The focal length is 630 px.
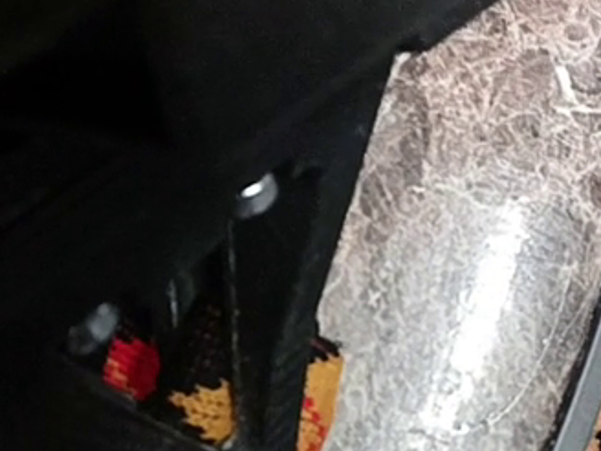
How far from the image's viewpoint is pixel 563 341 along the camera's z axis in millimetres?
140

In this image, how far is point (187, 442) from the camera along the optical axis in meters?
0.075

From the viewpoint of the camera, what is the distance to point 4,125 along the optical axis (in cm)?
3.7

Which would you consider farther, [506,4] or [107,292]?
[506,4]

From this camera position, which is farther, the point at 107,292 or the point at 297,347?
the point at 297,347

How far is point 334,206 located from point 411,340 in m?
0.069

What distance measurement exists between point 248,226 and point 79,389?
0.096 feet

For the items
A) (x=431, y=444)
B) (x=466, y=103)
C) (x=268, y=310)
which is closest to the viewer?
(x=268, y=310)

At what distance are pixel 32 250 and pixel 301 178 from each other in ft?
0.117

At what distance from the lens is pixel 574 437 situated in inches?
5.24

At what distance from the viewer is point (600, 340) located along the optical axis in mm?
141

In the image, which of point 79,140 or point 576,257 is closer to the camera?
point 79,140

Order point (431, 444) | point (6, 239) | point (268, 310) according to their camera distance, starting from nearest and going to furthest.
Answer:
point (6, 239)
point (268, 310)
point (431, 444)

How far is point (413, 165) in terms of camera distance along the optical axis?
5.85 inches

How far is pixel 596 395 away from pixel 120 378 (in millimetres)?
109

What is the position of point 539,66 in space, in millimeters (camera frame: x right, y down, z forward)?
(66, -44, 162)

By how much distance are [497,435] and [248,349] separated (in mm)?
75

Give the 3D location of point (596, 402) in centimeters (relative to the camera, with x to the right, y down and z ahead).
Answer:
(7.2, 4.0, 13.6)

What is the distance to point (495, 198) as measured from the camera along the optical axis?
149 millimetres

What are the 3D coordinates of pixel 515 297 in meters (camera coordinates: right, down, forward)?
(0.051, 0.016, 0.142)

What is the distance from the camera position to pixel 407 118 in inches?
6.00

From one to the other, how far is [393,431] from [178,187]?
0.096 m

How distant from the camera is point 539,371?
137 mm
